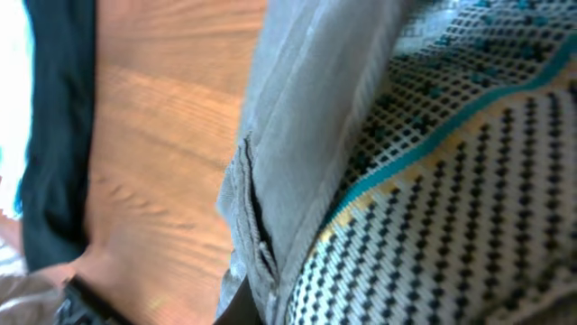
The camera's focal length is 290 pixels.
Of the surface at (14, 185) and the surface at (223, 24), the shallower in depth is the surface at (223, 24).
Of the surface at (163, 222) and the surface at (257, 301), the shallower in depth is the surface at (257, 301).
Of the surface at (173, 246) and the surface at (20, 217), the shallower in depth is the surface at (173, 246).
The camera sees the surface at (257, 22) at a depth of 28.4 cm.
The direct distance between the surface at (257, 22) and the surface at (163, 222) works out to 27.4 cm.
